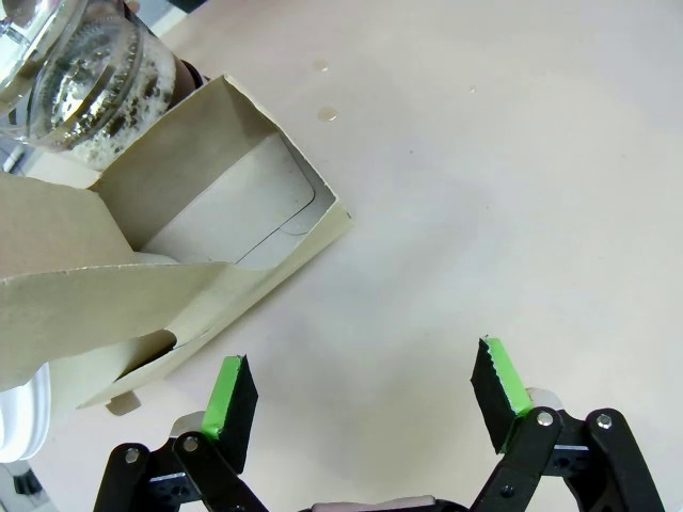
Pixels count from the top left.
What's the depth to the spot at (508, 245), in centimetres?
The depth is 22.7 cm.
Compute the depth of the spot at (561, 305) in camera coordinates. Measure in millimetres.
About 220 mm from the camera.
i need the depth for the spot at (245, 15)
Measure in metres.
Maybe 0.261 m.
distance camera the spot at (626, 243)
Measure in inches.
I'd estimate 8.4 in.
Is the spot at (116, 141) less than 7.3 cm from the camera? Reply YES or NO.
NO
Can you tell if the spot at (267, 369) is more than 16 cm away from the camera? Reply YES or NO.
YES
